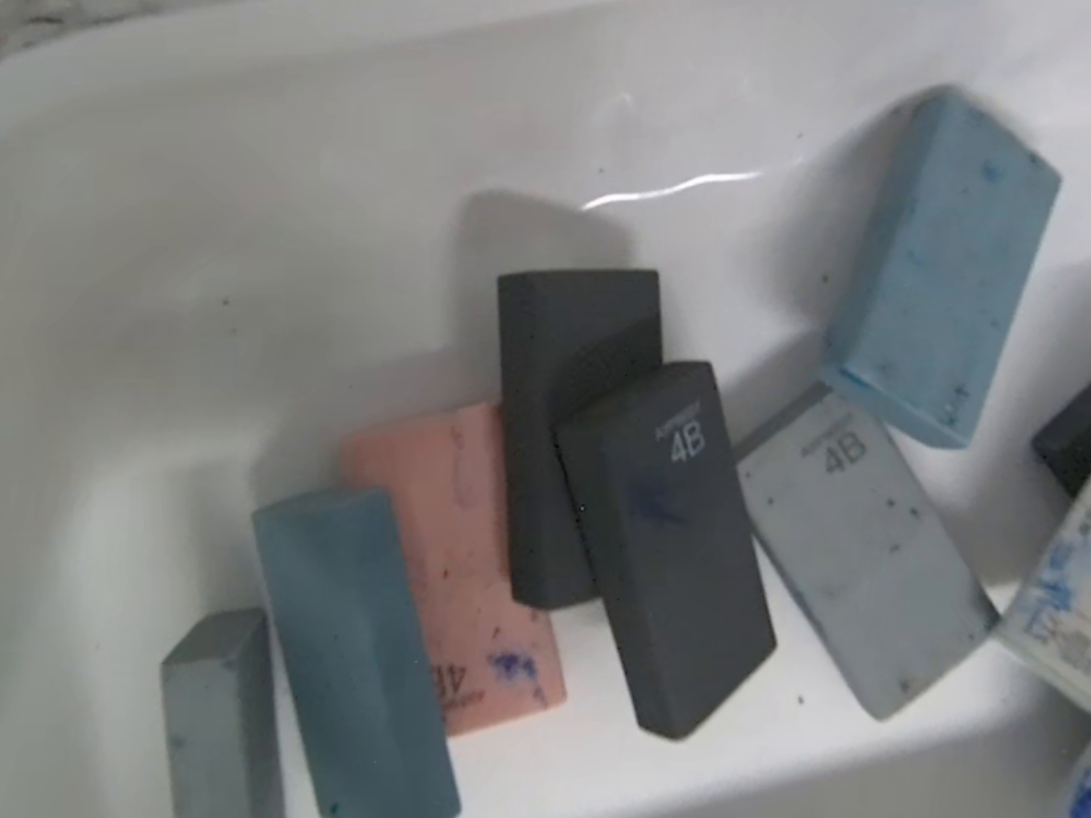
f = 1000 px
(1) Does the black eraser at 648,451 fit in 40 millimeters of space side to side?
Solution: yes
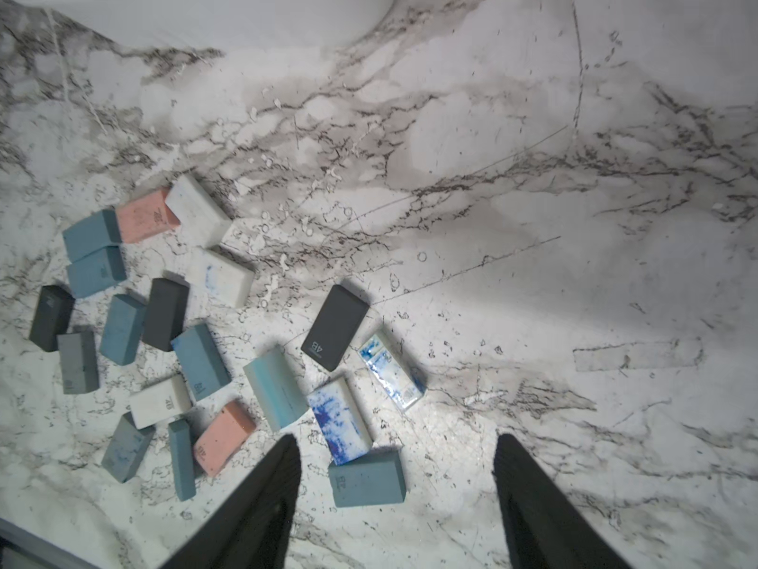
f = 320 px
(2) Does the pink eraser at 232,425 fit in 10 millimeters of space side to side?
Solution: no
